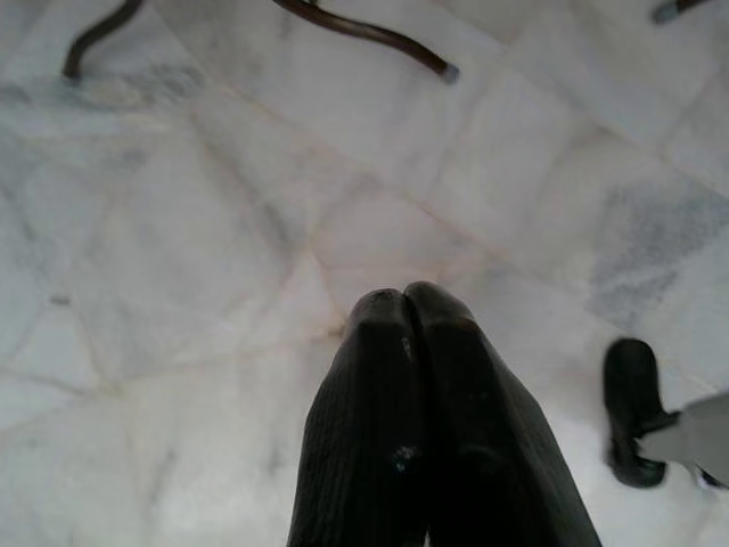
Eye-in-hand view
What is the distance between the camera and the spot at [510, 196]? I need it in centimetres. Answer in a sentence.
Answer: From the lens, the spot at [510, 196] is about 69.0 centimetres away.
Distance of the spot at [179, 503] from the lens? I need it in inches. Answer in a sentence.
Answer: From the lens, the spot at [179, 503] is about 27.1 inches away.
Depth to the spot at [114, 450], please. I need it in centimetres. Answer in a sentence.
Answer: The spot at [114, 450] appears at a camera distance of 70.8 centimetres.
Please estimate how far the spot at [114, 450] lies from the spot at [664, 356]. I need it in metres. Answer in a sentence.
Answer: A string stretched from the spot at [114, 450] to the spot at [664, 356] would measure 0.814 metres.
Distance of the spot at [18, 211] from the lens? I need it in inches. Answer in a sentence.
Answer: In this image, the depth of the spot at [18, 211] is roughly 32.5 inches.
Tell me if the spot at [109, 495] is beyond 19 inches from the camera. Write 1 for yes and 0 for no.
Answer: 1
